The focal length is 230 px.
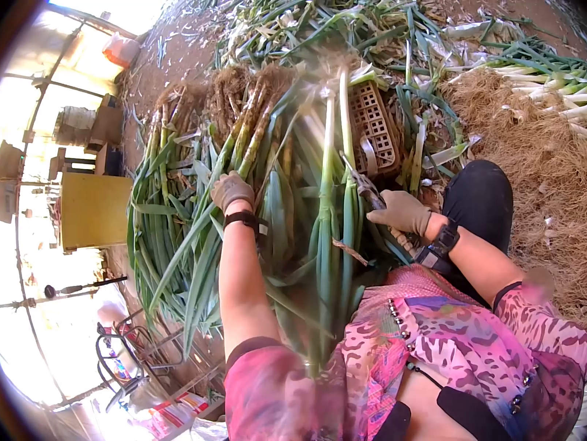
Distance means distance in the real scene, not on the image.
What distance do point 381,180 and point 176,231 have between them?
750 mm

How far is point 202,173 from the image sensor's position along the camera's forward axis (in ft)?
2.205

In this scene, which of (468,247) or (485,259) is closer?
(485,259)

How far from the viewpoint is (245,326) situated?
0.923 ft

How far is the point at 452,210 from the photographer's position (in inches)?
15.07

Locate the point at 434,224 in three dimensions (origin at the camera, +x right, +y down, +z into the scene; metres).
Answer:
(0.237, 0.006, 0.329)

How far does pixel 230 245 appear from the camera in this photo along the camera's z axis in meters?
0.382

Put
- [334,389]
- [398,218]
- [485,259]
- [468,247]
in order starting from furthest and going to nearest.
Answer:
[398,218] > [468,247] > [485,259] > [334,389]

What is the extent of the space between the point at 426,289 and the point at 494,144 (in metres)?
0.618

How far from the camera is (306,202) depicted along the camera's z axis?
1.995 feet

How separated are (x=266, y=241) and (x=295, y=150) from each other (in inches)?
11.77

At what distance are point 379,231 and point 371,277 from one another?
0.437 feet

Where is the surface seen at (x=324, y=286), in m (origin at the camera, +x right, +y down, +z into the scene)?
(0.063, 0.139, 0.459)

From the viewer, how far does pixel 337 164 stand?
58.3cm

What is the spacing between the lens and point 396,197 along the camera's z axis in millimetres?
396

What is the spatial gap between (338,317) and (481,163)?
17.08 inches

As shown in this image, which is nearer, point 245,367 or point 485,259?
point 245,367

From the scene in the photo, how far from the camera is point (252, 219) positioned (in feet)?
1.421

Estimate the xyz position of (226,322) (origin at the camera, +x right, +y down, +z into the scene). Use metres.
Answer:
(-0.101, 0.146, 0.295)

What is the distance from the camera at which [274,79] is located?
25.91 inches

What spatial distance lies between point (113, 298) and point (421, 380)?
318.5cm

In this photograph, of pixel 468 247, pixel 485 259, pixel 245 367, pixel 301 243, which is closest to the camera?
pixel 245 367

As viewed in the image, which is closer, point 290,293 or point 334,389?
point 334,389
